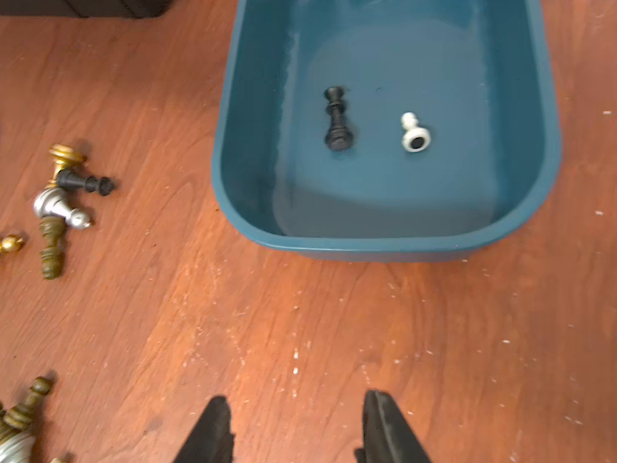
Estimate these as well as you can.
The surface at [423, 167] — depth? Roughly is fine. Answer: 25 centimeters.
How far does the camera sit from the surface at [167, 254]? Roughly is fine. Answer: 28 centimeters.
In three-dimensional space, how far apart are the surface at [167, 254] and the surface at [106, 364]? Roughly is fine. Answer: 7 centimeters.
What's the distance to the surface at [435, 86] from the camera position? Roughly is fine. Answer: 26 centimeters.
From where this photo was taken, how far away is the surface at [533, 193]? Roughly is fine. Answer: 17 centimeters.
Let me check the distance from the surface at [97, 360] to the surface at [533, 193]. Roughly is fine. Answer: 27 centimeters.
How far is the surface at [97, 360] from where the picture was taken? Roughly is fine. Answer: 27 centimeters.
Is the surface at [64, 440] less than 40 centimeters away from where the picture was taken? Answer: Yes.
